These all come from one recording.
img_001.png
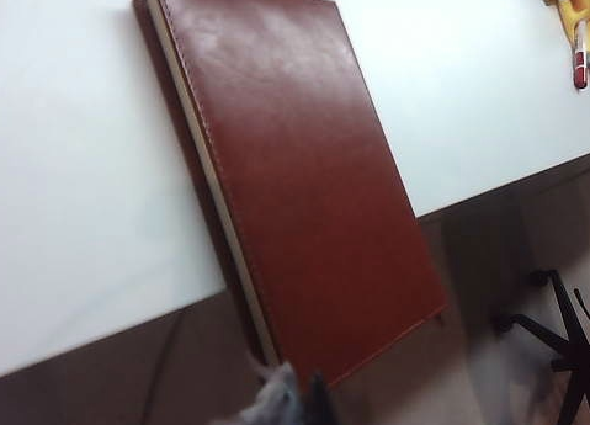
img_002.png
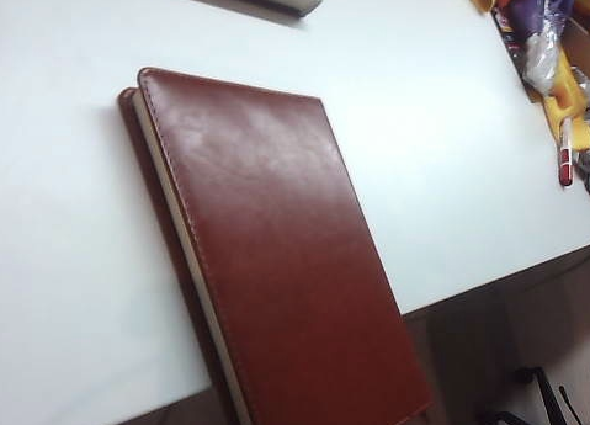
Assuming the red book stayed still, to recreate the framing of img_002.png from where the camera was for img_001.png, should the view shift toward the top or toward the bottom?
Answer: toward the top
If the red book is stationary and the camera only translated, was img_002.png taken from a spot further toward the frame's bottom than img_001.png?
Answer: no
